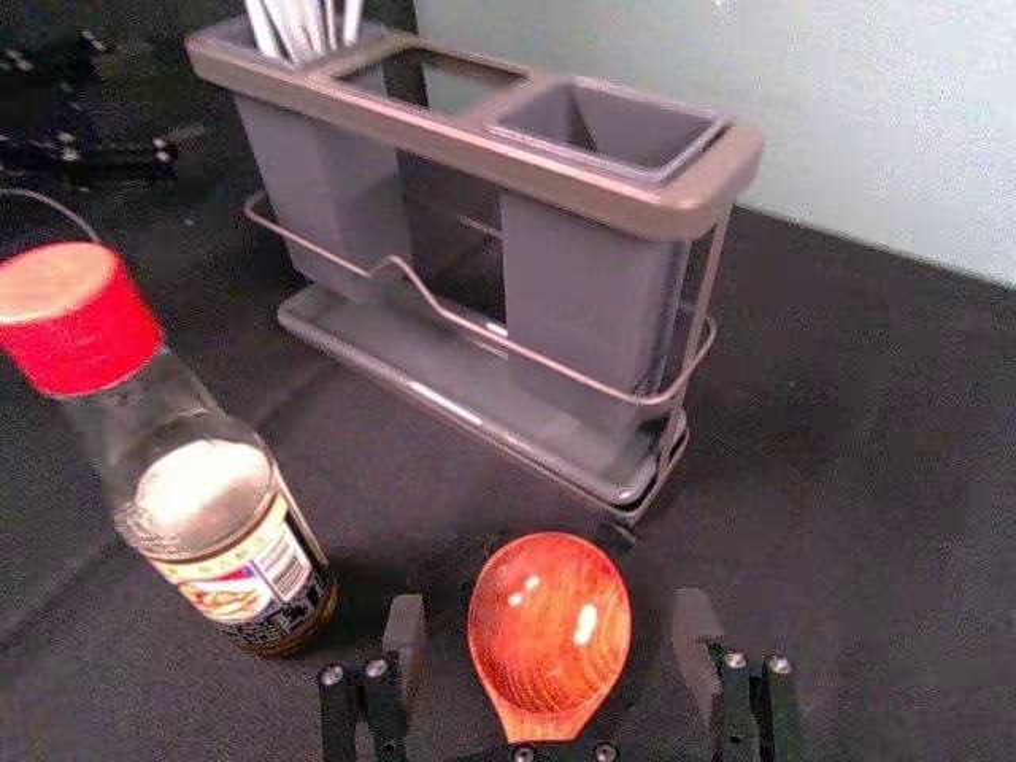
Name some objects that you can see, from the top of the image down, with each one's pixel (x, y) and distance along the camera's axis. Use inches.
gray utensil holder: [338, 189], 11.0 in
gray utensil holder: [599, 300], 8.6 in
glass sauce bottle: [194, 489], 6.9 in

